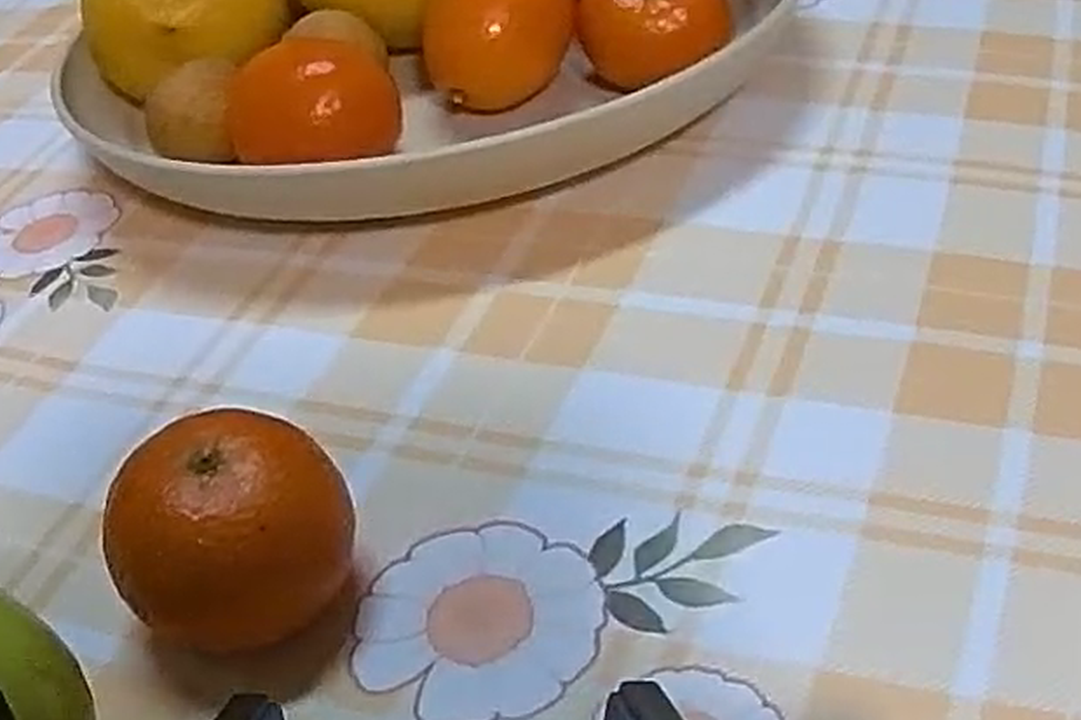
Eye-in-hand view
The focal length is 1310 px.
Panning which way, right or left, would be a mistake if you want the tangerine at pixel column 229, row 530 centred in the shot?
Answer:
Right.
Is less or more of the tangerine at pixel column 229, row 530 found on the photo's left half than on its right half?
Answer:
More.
